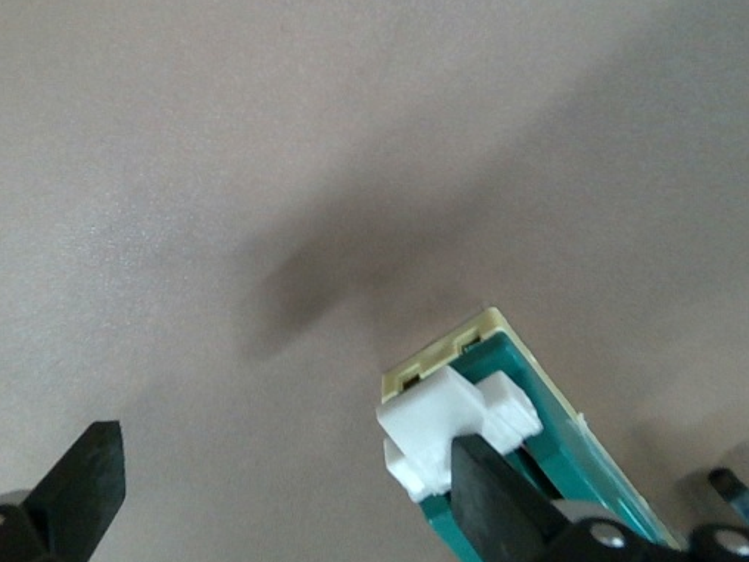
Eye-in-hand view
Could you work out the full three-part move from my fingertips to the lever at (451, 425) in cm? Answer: Right: 4.1 centimetres; up: 1.1 centimetres; back: 2.1 centimetres
